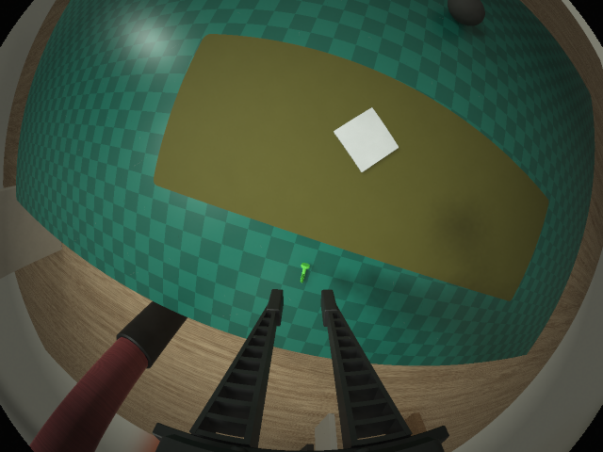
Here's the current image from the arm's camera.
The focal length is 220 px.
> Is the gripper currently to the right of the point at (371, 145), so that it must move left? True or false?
False
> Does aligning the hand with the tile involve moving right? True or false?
True
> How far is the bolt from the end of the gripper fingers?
79 mm
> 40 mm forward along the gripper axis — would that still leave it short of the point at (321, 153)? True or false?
True
